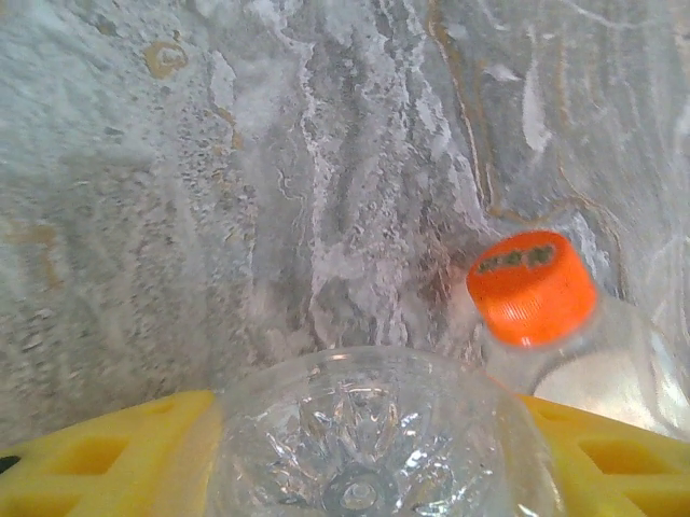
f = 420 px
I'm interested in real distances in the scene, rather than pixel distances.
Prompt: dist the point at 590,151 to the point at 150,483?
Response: 18.2 centimeters

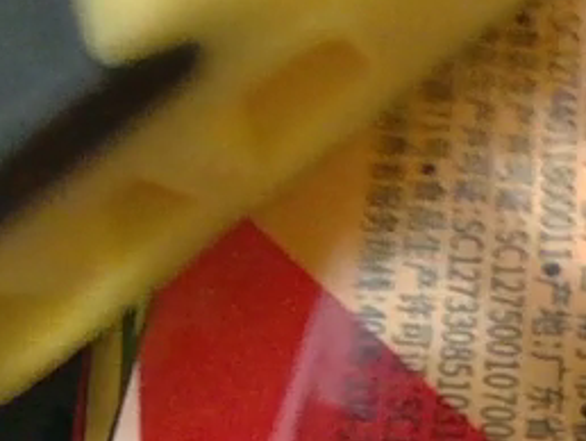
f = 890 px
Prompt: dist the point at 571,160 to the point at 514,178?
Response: 0.4 centimeters

